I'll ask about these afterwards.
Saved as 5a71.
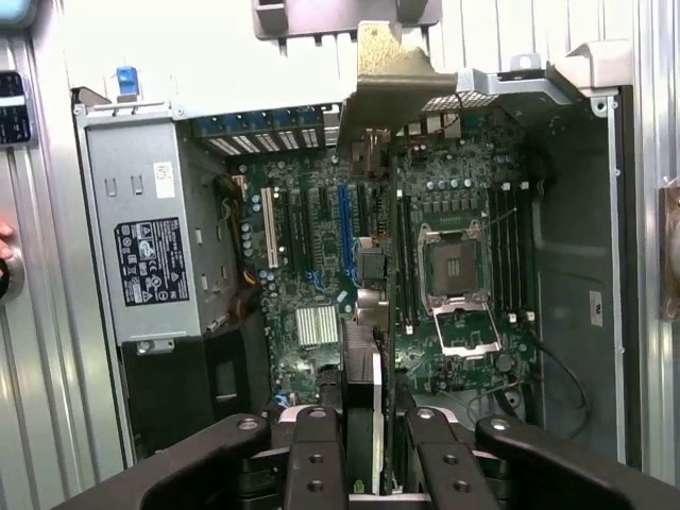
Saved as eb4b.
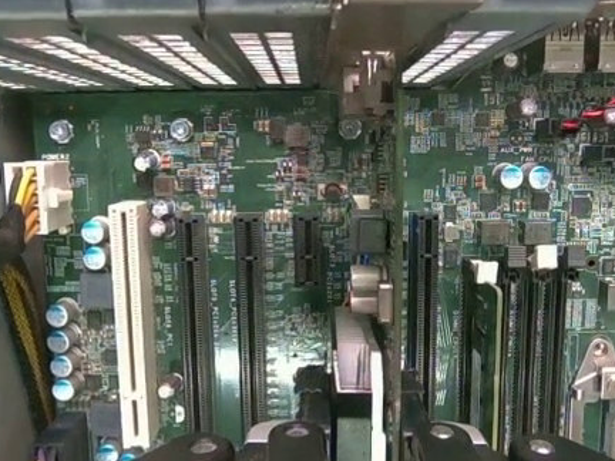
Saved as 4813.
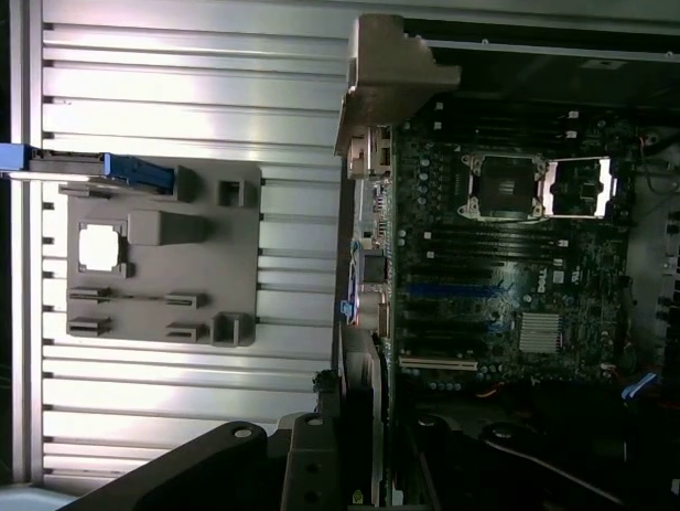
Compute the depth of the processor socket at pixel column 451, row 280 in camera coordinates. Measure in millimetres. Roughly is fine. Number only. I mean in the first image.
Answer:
468
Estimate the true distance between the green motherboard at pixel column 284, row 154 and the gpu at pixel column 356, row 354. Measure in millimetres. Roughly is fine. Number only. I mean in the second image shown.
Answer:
86
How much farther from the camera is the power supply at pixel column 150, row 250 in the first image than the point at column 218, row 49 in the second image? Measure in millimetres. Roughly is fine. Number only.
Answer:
202
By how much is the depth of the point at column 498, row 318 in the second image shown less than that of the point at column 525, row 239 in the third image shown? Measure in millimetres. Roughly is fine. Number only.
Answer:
308
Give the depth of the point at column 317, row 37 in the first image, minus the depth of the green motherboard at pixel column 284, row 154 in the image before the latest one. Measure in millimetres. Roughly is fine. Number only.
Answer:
267
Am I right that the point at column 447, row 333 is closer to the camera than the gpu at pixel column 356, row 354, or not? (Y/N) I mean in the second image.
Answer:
N
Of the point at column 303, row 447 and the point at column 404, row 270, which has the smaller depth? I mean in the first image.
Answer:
point at column 303, row 447
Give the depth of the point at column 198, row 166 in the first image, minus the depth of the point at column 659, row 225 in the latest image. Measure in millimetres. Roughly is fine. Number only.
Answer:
-134
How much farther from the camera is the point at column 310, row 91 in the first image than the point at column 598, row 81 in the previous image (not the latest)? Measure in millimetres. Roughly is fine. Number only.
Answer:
113
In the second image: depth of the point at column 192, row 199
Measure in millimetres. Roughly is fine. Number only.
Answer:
200
